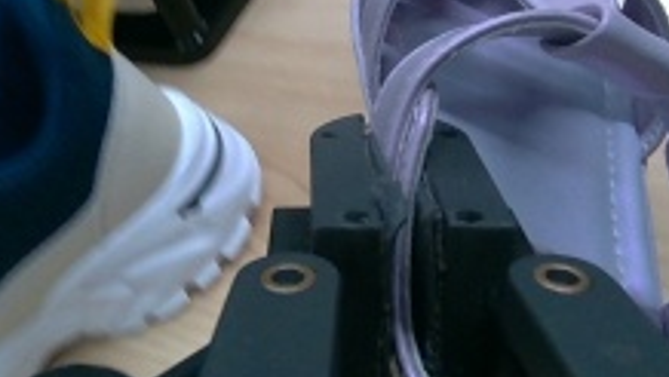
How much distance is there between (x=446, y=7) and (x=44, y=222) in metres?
0.129

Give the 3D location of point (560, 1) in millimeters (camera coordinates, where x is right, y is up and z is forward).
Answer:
(37, 31, 107)

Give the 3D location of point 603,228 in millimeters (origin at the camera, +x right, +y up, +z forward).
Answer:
(50, -7, 125)

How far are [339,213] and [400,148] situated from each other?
19mm

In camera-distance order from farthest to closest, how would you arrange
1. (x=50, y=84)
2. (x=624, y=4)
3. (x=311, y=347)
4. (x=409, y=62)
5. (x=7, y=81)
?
(x=7, y=81) > (x=50, y=84) > (x=624, y=4) > (x=409, y=62) > (x=311, y=347)

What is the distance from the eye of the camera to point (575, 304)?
0.068 meters

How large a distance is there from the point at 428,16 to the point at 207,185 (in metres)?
0.122

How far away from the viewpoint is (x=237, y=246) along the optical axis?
235mm

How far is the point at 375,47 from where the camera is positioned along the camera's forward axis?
12.8cm

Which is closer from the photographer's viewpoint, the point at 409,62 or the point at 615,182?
the point at 409,62

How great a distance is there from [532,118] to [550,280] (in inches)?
2.62

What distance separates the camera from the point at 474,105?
0.134 meters

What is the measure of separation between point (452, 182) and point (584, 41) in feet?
0.107

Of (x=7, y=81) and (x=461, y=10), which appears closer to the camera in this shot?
(x=461, y=10)

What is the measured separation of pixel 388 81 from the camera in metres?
0.112

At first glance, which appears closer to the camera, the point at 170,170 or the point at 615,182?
the point at 615,182

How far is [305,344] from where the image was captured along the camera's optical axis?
0.063 metres

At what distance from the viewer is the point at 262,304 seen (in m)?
0.069

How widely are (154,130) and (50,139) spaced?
0.036 meters

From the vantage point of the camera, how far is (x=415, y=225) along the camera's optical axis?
9.0 centimetres

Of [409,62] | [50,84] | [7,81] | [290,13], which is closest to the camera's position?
[409,62]

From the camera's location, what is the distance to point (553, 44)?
0.346 feet

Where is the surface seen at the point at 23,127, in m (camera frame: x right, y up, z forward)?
(-0.106, 0.021, 0.224)
